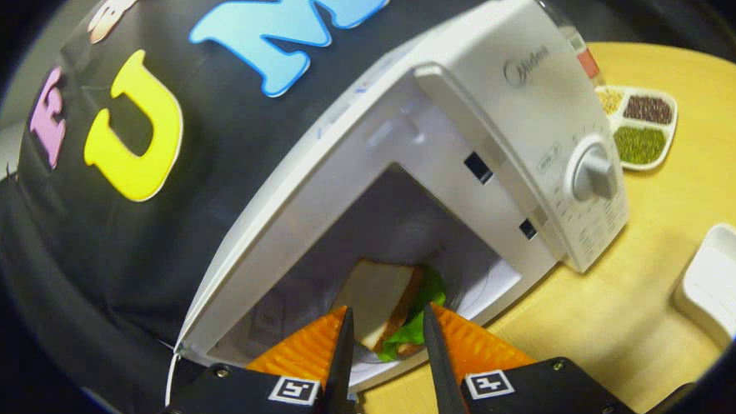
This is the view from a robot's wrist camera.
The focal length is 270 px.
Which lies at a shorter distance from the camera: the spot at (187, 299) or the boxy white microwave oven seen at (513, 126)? The boxy white microwave oven seen at (513, 126).
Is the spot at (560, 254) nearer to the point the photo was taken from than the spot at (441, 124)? No.
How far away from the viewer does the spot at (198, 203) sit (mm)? About 456 mm.
